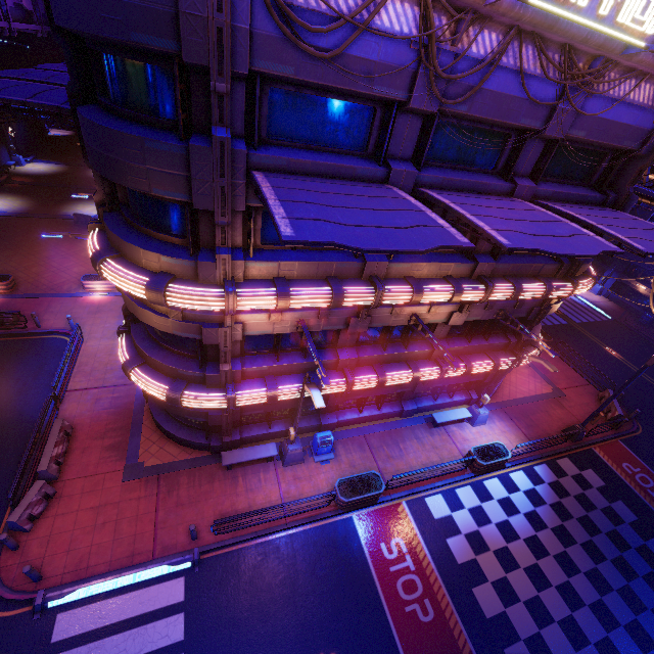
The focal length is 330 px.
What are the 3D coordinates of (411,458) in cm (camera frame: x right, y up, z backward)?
(443, -690, -1717)

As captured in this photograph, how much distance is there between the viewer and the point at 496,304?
15234 mm

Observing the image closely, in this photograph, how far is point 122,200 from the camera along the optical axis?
10.7 m

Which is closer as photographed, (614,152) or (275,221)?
(275,221)

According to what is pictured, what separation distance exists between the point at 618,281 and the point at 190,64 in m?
47.9

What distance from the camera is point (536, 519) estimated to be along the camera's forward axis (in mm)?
15953

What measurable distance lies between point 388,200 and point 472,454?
1464 centimetres

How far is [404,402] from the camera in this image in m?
19.0

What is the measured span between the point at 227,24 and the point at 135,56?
240 centimetres

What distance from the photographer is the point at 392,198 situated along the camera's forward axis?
27.0ft

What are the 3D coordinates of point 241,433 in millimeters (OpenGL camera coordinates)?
(-4120, -5156, -15789)

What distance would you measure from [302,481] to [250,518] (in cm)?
271

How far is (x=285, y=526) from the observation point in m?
13.6

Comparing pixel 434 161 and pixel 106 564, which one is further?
pixel 106 564

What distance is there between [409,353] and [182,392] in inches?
393

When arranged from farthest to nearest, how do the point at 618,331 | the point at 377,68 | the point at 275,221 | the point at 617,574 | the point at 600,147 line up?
the point at 618,331 > the point at 617,574 > the point at 600,147 > the point at 377,68 > the point at 275,221

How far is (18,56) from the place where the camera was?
75.5 ft

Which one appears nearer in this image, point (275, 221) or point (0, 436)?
point (275, 221)

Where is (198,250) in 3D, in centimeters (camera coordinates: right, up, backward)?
(-382, 227, -975)

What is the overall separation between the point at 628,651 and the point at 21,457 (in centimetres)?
2563

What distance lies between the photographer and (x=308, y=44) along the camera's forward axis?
6855 mm

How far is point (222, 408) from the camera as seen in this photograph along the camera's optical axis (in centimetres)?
1395

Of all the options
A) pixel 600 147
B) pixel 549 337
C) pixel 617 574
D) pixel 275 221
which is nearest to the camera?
pixel 275 221
